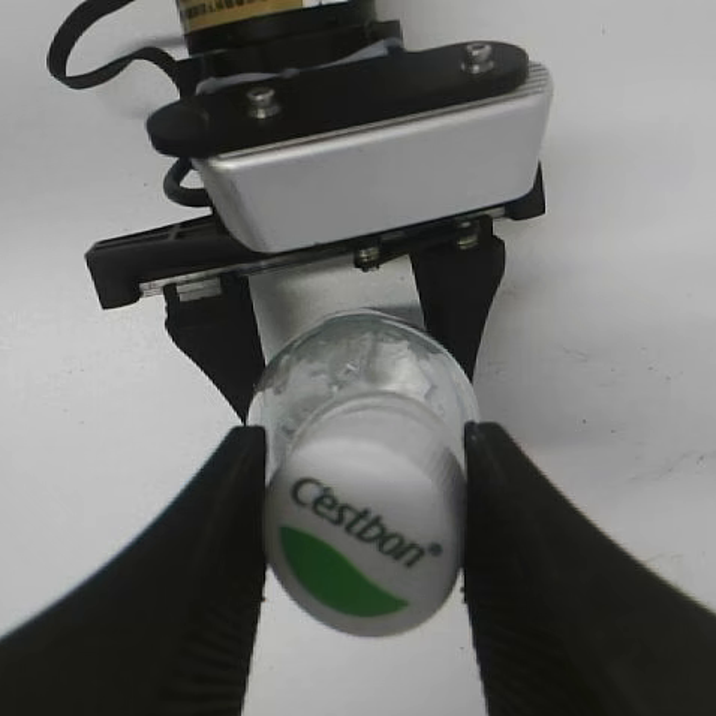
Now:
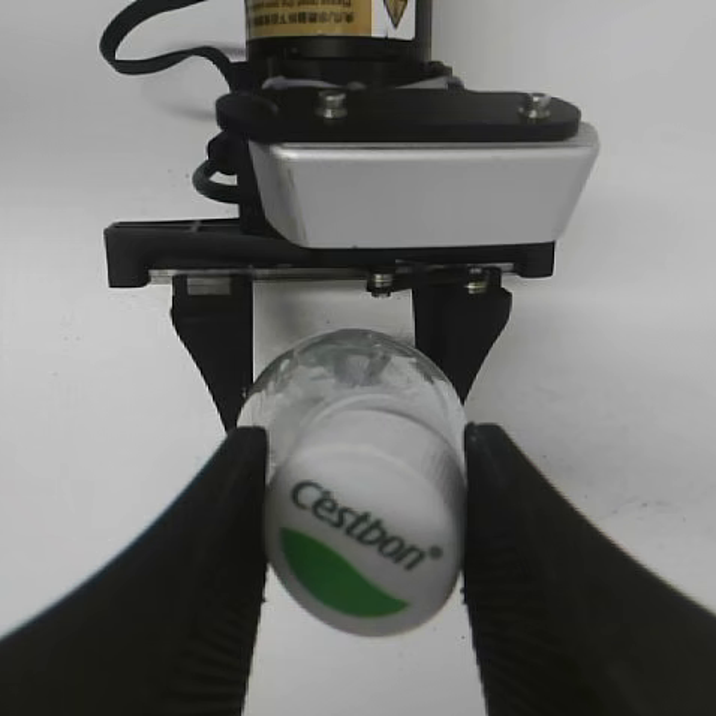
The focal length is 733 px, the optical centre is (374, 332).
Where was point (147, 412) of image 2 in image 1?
[172, 424]
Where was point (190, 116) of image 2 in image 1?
hidden
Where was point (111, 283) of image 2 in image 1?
[103, 305]
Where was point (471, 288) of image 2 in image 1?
[462, 244]
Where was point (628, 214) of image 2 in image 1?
[629, 139]
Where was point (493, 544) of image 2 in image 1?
on the gripper
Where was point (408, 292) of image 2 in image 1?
[405, 258]
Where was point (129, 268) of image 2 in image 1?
[117, 288]
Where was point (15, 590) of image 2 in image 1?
hidden
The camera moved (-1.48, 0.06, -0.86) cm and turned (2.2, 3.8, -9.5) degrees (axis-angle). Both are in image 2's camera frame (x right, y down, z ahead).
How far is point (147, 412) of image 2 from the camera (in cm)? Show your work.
Same point in image 1: (172, 424)
Lens distortion: small
With the camera's turn undone = (172, 424) rotated by (-2.2, -3.8, 9.5) degrees = (103, 415)
Parallax in x = 103 − 147 = -44 px
Pixels from centre = 103 − 374 = -271 px
Depth = (focal length × move right − pixels from centre × move ahead) / parallax = (733 × (-1.48) − (-271) × (-0.86)) / (-44) = (-1084.84 − 233.06) / (-44) = -1317.9 / (-44) = 30.0 cm
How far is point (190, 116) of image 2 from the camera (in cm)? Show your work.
Same point in image 1: hidden, so can't triangulate
Depth ≈ 29.1 cm
